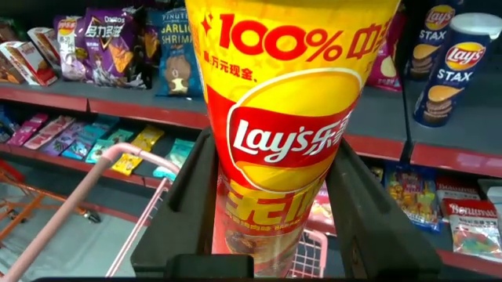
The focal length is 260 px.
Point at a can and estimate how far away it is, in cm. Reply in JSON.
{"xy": [474, 28], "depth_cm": 40.3}
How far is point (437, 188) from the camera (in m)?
0.841
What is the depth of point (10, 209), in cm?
142.8
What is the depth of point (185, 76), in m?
0.642
